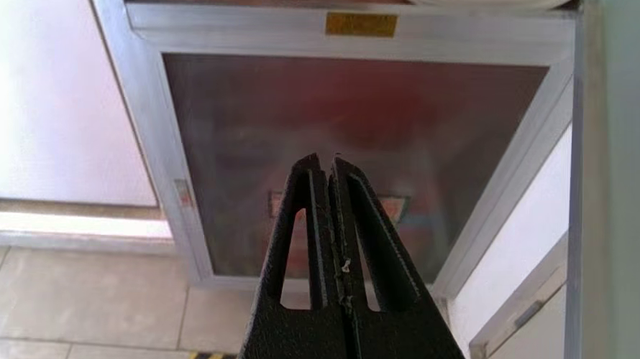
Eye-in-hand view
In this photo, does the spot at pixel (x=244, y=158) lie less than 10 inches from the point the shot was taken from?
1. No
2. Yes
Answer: 1
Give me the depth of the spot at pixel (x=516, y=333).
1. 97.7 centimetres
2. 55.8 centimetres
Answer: 1
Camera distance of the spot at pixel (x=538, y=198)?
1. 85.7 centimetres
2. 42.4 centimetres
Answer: 1
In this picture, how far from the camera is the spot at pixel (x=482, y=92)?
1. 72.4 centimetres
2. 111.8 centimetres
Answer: 1
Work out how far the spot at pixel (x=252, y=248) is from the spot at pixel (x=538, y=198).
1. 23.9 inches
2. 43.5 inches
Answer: 1
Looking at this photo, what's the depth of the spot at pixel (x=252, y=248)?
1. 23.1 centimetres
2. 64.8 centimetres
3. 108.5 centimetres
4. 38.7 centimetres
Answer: 3
